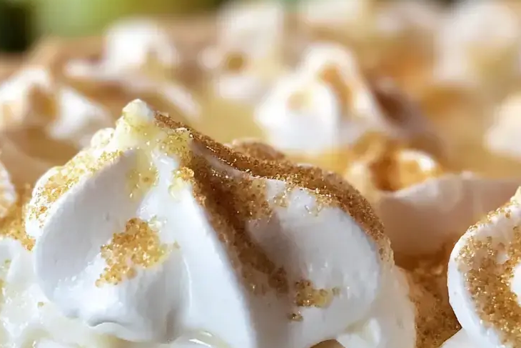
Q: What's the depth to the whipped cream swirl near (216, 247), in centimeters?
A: Close to 15.6 centimeters.
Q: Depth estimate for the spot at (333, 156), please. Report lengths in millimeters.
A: That's 198 millimeters.
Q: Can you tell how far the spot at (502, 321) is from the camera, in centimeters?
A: 15.5 centimeters, roughly.
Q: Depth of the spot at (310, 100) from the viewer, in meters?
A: Depth: 0.207 meters.
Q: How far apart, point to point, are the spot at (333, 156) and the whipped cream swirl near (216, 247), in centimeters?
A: ~4.7 centimeters
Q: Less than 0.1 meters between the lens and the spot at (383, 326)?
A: nope
